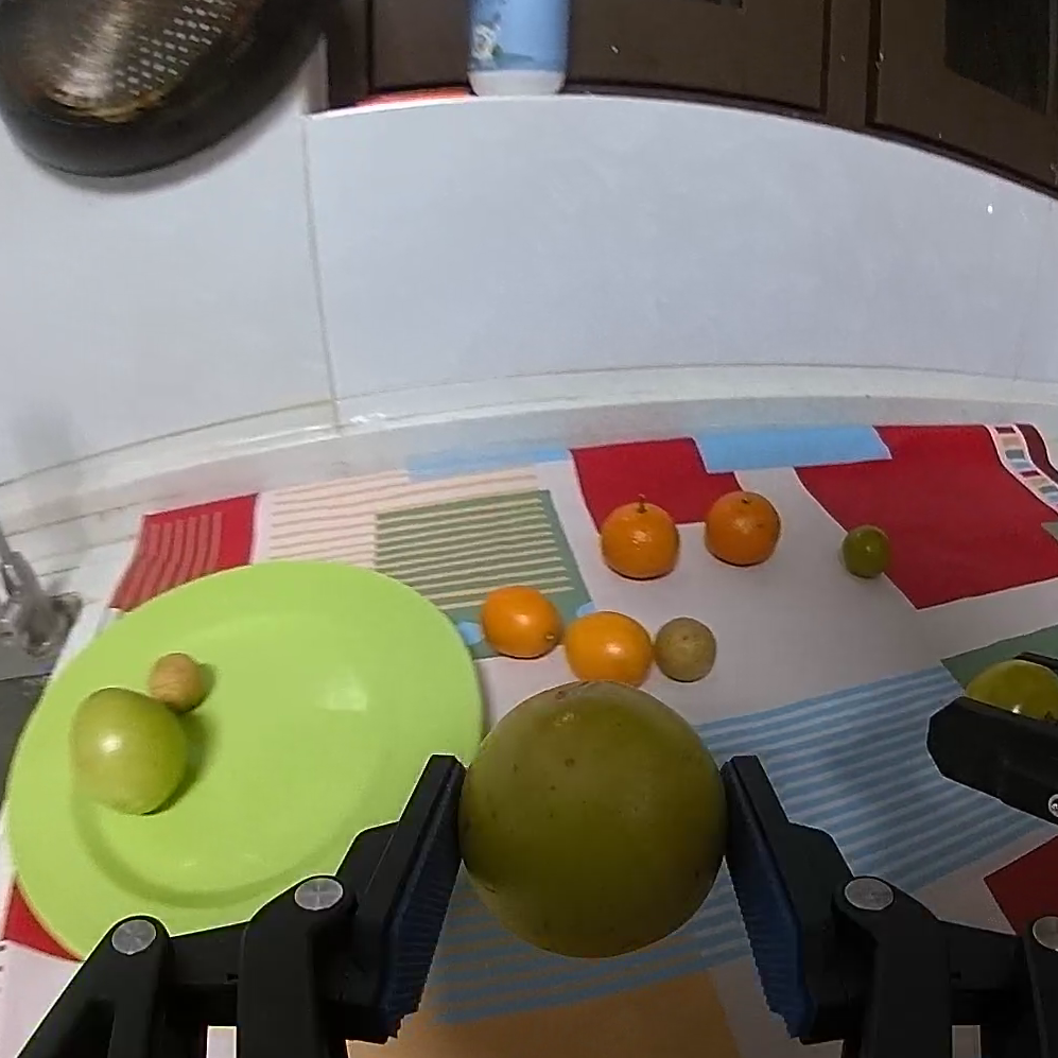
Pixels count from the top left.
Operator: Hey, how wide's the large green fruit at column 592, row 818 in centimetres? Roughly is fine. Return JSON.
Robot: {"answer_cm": 4}
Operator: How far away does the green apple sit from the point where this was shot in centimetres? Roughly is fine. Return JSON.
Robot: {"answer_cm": 19}
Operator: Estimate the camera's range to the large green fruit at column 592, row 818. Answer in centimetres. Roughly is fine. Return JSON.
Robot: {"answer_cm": 9}
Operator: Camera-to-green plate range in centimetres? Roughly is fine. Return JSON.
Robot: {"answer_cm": 25}
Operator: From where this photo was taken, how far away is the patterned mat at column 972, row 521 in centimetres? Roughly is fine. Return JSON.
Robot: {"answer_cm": 40}
